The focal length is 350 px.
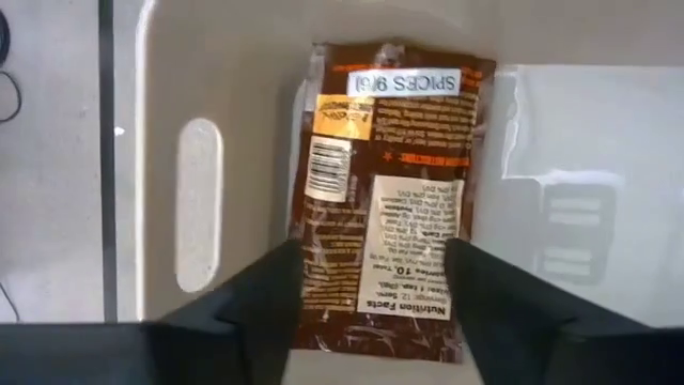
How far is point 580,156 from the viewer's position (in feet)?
0.42

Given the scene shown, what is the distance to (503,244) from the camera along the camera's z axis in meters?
0.14

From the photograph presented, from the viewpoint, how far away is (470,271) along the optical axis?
0.293ft

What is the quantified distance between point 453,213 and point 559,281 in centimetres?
5.4

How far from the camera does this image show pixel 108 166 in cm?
19.6

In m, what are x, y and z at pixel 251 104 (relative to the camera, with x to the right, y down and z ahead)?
(-0.035, -0.034, 0.129)

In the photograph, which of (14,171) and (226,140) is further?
(14,171)

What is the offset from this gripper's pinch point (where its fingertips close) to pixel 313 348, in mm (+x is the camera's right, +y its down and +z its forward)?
(-22, 36, 17)

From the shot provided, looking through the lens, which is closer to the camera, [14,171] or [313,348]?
[313,348]

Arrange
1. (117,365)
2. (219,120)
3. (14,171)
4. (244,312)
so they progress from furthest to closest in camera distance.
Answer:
(14,171) > (219,120) > (244,312) > (117,365)

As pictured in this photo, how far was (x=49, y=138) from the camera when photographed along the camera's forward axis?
20.7 centimetres

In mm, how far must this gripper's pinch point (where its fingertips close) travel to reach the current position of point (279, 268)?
38

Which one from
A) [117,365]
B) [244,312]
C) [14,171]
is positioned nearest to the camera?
[117,365]

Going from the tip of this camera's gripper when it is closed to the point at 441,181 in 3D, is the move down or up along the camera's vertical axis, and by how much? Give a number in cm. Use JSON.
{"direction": "up", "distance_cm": 2.4}

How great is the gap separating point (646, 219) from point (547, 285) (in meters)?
0.08

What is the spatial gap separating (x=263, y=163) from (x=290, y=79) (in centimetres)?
3.8

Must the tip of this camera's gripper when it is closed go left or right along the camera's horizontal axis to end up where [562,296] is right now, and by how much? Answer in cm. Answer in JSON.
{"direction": "right", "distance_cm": 3.2}

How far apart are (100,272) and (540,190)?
0.24m

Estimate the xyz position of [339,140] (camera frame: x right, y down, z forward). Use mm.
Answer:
(-2, -20, 124)

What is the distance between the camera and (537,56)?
0.13m

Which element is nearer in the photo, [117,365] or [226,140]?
[117,365]

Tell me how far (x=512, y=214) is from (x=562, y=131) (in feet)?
0.12

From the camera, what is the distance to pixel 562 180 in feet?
0.42

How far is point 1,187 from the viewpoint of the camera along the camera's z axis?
227 millimetres

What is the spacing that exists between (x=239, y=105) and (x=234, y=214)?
40 mm

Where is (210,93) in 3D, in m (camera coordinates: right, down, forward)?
(-0.043, -0.032, 0.109)

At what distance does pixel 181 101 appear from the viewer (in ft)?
0.33
